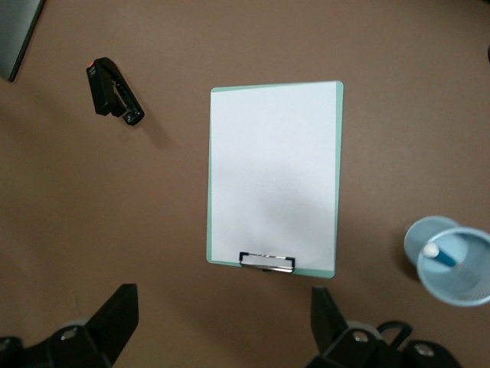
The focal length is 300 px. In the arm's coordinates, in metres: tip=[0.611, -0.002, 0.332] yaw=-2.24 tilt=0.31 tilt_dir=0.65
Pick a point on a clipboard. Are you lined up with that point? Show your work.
Clipboard: at (276, 133)
Where the gripper would land: (299, 213)
Offset right in the image ≈ -0.035 m
Offset up in the image ≈ 0.132 m
Image right, in the arm's axes = (cos(yaw), sin(yaw)) = (cos(-2.24), sin(-2.24)) = (-0.620, -0.784)
Image up, in the arm's axes = (-sin(yaw), cos(yaw)) = (0.784, -0.620)
Move = offset right * image right + offset up * image up = -0.035 * (-0.620, -0.784) + 0.132 * (0.784, -0.620) = (0.125, -0.054) m
Goal = tip + move = (0.611, -0.002) + (0.125, -0.054) = (0.736, -0.056) m
Length of the move = sqrt(0.125^2 + (-0.054)^2) = 0.136 m
Lined up (within 0.02 m)? 0.136 >= 0.02, so no
